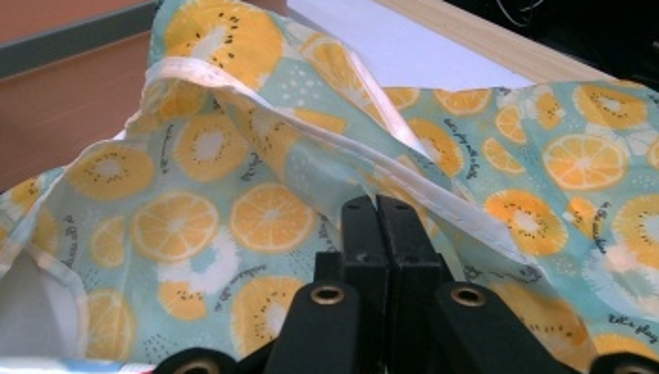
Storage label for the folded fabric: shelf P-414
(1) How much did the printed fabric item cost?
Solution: The photo doesn't show its price, so I can't tell.
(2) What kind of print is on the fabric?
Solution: Yellow and orange fruit slices
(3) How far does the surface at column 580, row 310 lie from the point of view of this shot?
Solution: I'd say 202 mm.
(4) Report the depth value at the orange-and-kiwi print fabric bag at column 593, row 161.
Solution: Its depth is about 266 mm.
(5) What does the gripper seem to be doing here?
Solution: It seems to be handling a piece of soft printed fabric.
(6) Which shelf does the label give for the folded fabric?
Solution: Shelf P-414
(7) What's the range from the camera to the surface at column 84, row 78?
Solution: The camera is 240 mm from the surface at column 84, row 78.
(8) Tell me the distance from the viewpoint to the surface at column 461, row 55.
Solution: I'd estimate 356 mm.
